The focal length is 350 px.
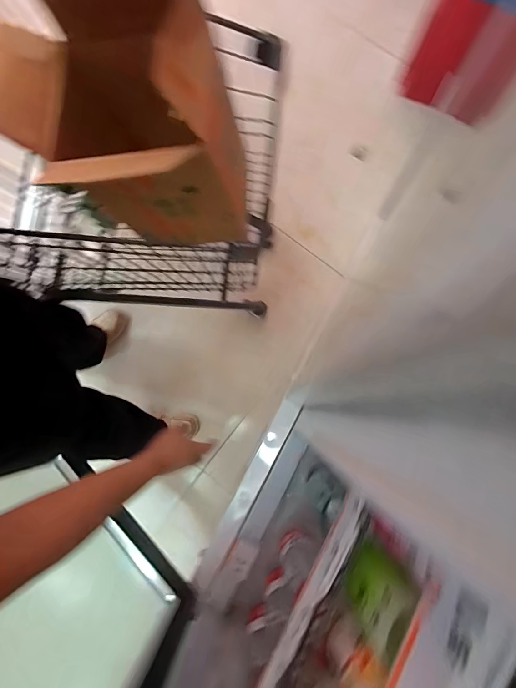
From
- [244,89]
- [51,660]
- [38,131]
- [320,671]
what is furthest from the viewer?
[51,660]

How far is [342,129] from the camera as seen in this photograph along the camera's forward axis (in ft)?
3.811

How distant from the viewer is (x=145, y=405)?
3.299 ft

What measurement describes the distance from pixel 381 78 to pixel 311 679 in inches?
59.74

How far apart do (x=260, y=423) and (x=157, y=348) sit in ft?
1.277

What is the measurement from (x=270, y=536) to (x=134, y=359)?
0.611 m

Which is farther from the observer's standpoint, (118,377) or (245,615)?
(118,377)

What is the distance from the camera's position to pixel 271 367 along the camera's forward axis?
3.475ft

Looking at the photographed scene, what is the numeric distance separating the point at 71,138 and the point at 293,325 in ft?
2.424

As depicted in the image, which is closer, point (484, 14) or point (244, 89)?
point (244, 89)

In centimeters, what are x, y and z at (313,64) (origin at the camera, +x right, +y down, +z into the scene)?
(19.0, -95.1, 117.5)

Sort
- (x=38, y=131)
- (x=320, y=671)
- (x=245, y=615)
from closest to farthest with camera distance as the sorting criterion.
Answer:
(x=320, y=671) < (x=38, y=131) < (x=245, y=615)

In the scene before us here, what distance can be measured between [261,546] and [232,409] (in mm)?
372

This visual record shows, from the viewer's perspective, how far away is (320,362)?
3.470 ft

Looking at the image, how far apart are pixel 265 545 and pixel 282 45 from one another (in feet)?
3.107

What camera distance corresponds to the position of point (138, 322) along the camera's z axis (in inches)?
42.00

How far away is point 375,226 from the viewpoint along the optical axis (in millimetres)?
1144

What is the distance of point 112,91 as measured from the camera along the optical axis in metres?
0.499

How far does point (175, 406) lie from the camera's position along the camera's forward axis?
1.015 metres

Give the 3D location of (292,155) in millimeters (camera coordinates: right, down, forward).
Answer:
(117, -635, 1165)

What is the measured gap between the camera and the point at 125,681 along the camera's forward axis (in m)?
0.757

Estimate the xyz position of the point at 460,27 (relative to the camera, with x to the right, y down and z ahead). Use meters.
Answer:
(0.542, -0.846, 0.923)

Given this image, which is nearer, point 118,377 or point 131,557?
point 131,557
